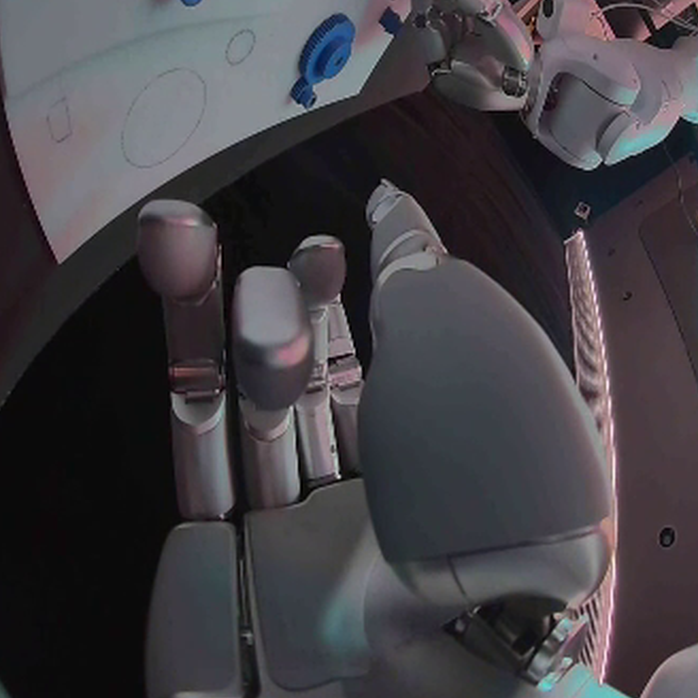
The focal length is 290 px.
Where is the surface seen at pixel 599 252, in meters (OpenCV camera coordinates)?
(1.894, -0.553, 1.582)

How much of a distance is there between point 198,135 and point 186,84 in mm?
49

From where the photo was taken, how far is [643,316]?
1052 millimetres

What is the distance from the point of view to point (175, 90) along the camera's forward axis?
130 mm

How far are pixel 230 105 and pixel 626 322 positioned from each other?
1949 mm

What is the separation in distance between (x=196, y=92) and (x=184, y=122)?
0.020m

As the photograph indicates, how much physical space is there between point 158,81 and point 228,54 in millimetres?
51

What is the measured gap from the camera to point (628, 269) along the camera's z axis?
1.255 metres

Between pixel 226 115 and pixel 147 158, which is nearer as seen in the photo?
pixel 147 158

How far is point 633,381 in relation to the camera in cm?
99.0

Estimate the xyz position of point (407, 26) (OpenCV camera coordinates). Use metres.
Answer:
(0.068, -0.349, 0.281)

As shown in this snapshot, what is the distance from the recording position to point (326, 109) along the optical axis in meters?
0.333

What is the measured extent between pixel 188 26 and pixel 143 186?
101 mm

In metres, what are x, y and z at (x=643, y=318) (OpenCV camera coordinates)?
(1.633, -0.087, 1.047)

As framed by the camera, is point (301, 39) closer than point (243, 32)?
No

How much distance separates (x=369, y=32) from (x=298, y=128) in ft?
0.424

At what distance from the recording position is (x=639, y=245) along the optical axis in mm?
1222

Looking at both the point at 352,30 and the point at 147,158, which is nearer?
the point at 147,158

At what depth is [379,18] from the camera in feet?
0.733

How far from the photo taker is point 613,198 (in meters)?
1.552

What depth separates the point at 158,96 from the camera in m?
0.123
